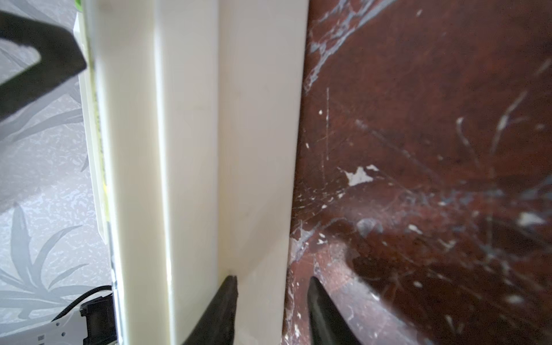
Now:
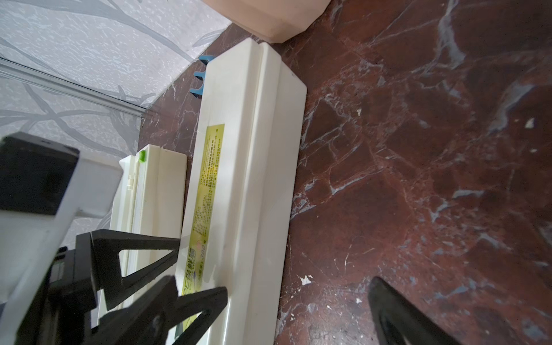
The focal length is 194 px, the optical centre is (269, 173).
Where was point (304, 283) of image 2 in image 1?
[353, 182]
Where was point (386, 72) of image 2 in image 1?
out of view
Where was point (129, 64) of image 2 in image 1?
out of view
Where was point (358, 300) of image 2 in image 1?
[529, 219]
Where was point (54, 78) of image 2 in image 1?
out of view
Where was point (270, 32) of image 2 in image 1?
out of view
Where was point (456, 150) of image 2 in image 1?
out of view
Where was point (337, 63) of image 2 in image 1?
out of view
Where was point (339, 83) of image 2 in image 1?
out of view
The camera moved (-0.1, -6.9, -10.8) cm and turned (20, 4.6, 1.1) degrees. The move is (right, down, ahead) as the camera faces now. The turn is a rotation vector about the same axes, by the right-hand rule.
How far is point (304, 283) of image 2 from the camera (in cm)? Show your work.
Match in image 1: (353, 182)
Lens distortion: small, but non-square pixels can throw off triangulation
Estimated depth ≈ 20.1 cm
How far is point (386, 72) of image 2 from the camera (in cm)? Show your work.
Match in image 1: out of view, so can't triangulate
Estimated depth ≈ 17.5 cm
